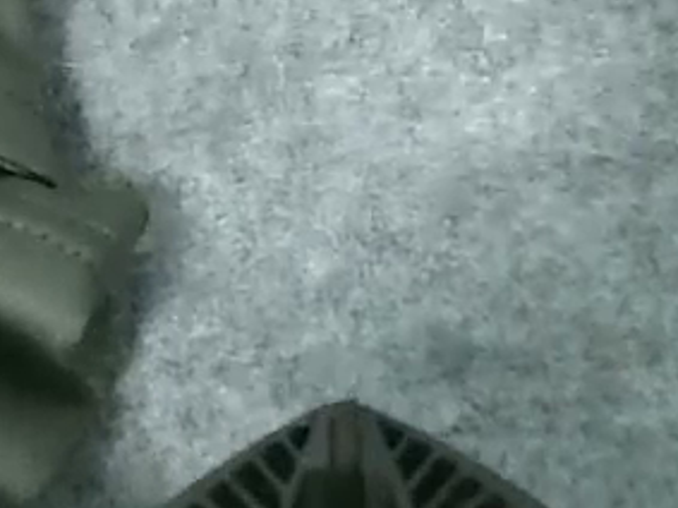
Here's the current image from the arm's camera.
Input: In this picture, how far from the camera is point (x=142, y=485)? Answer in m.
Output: 0.161
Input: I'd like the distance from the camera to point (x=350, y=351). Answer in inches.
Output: 6.3
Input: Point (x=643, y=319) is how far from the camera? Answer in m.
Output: 0.153
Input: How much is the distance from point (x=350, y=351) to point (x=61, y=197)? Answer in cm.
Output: 4.7
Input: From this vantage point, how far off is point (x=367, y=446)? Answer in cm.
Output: 12.1
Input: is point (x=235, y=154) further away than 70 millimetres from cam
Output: yes
